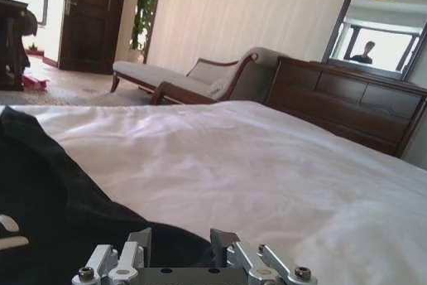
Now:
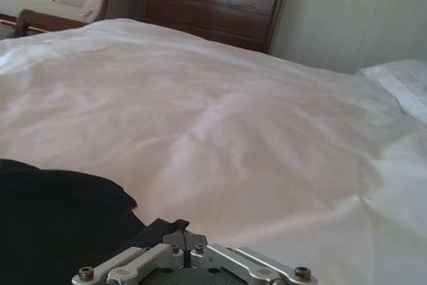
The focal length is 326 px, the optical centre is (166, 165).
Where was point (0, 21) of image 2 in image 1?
[138, 87]
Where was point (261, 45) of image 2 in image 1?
[393, 148]
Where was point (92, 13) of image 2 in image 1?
[219, 91]
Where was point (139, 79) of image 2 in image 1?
[264, 165]
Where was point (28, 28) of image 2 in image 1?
[163, 97]
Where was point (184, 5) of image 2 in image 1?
[311, 96]
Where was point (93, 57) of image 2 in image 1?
[221, 135]
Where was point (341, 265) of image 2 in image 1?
out of view
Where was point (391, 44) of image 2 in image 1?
out of view
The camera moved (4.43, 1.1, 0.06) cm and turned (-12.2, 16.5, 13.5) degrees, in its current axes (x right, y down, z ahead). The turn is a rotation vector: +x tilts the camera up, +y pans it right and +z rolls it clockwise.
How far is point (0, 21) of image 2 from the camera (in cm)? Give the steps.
Match in image 1: (138, 87)
Lens distortion: small
Corrected for the turn = (138, 87) rotated by (12.2, -16.5, -13.5) degrees = (2, 21)
Shift in x = 2 - 0 = 2 px, too small to triangulate
Estimated depth ≈ 378.1 cm
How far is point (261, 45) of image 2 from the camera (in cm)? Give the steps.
Match in image 1: (393, 148)
Lens distortion: small
Corrected for the turn = (393, 148) rotated by (12.2, -16.5, -13.5) degrees = (265, 46)
Shift in x = 265 - 261 = 4 px, too small to triangulate
Estimated depth ≈ 258.7 cm
